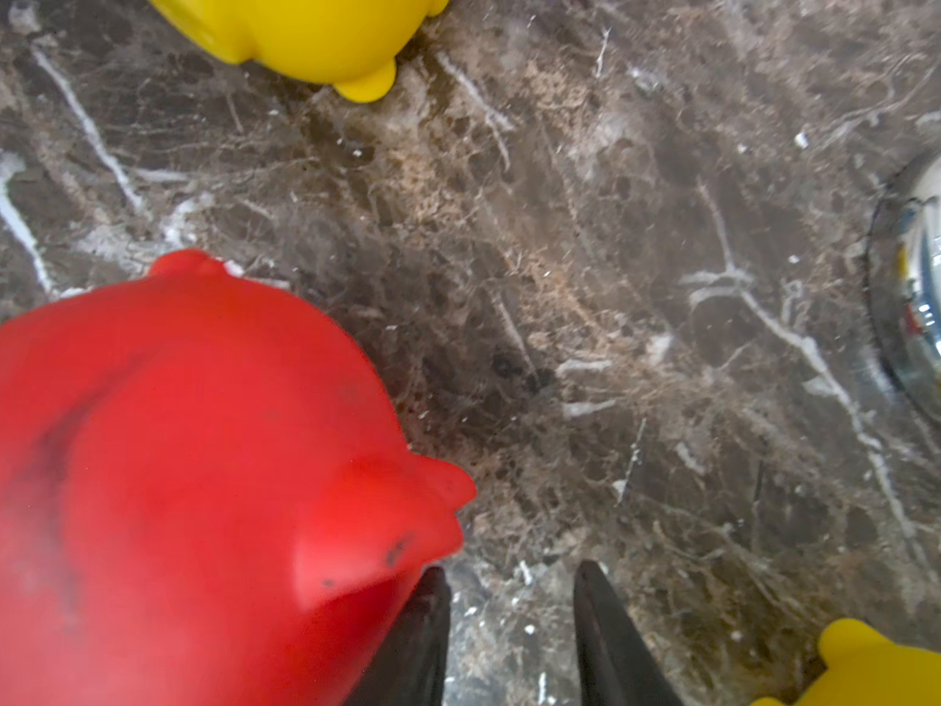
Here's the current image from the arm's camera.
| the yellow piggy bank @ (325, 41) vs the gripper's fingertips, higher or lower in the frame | higher |
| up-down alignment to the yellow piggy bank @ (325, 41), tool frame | up: 11.6 centimetres |
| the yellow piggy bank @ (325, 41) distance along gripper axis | 10.0 centimetres |
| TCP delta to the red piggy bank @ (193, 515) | left: 5.2 centimetres; up: 3.7 centimetres; back: 1.5 centimetres |
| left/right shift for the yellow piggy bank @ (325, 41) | left: 6.2 centimetres |
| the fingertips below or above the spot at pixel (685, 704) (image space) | above |
